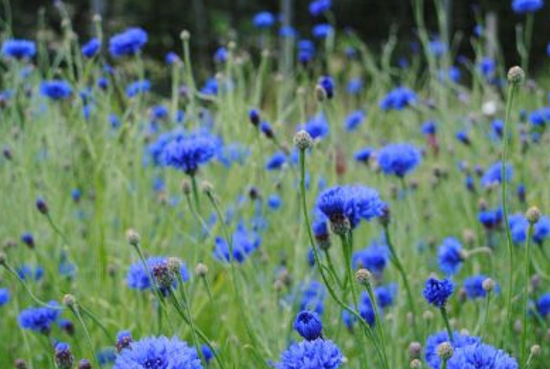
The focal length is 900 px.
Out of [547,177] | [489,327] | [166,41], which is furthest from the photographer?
[166,41]

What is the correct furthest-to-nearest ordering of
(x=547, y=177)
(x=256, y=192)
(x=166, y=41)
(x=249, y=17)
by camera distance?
1. (x=249, y=17)
2. (x=166, y=41)
3. (x=547, y=177)
4. (x=256, y=192)

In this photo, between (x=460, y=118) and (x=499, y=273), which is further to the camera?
(x=460, y=118)

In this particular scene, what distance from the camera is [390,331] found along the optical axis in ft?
6.68

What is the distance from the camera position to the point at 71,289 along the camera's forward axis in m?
2.38

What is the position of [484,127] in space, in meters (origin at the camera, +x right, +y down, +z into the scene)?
(0.77, -0.21, 3.26)

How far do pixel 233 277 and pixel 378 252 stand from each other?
69cm

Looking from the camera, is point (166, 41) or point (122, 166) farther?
point (166, 41)

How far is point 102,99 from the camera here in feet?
9.36

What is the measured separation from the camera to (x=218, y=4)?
1587 cm

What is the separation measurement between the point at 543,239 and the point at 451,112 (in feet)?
6.32

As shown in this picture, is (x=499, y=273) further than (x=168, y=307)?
Yes

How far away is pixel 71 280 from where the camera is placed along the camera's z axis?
2.54 metres

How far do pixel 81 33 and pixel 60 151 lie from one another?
776cm

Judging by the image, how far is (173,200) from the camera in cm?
290

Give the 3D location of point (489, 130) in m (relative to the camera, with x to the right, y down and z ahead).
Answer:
(0.81, -0.20, 3.33)

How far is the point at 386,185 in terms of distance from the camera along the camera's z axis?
289 centimetres

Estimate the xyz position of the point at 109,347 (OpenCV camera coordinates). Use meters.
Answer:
(-0.38, 0.37, 2.05)

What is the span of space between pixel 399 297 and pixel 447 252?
0.21 meters

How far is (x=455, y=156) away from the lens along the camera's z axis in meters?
3.37

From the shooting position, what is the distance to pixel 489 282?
1.36 metres

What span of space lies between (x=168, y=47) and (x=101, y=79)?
9.27 m

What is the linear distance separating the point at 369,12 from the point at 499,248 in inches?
507
